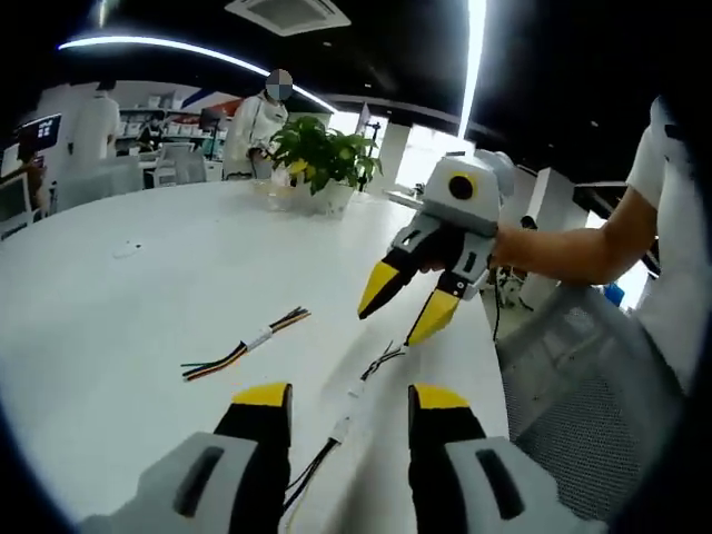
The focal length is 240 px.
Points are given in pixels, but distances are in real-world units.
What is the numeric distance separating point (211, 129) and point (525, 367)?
4559mm

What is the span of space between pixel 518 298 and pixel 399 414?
3935 mm

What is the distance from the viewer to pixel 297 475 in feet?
0.355

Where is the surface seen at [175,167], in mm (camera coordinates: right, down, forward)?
(-1923, -1188, 1788)

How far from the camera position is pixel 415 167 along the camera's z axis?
4.889 meters

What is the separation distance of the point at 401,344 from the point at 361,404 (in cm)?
10.6

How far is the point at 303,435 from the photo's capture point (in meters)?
0.138

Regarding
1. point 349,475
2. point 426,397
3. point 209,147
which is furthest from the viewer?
point 209,147

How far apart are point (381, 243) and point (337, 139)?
35.3 cm

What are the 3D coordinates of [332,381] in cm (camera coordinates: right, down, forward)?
(-1.8, 9.2, 19.3)

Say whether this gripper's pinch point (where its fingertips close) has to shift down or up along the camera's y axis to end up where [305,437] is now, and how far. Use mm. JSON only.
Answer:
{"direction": "down", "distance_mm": 64}

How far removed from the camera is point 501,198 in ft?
0.584

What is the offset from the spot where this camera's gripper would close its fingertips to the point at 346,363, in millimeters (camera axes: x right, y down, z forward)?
(-4, 33, 94)

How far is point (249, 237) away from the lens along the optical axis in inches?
17.26

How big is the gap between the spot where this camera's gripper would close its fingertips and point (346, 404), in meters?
0.074

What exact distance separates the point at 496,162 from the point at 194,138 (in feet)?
18.709

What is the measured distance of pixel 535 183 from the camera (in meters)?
3.930

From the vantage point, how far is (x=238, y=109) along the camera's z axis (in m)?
1.107

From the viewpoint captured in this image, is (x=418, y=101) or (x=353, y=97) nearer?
(x=418, y=101)

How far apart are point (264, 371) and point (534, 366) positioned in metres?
0.325

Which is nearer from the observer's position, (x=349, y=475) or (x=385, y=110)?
(x=349, y=475)

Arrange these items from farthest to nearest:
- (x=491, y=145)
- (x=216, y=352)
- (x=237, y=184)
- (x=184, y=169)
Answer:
(x=491, y=145)
(x=184, y=169)
(x=237, y=184)
(x=216, y=352)

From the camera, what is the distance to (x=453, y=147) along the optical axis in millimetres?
4470

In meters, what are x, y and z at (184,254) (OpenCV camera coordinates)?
(-0.274, -0.037, 0.309)

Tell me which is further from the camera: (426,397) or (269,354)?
(269,354)

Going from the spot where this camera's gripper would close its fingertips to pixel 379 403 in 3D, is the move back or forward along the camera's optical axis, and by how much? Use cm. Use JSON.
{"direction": "forward", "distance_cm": 5.8}

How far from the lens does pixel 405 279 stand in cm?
19.9
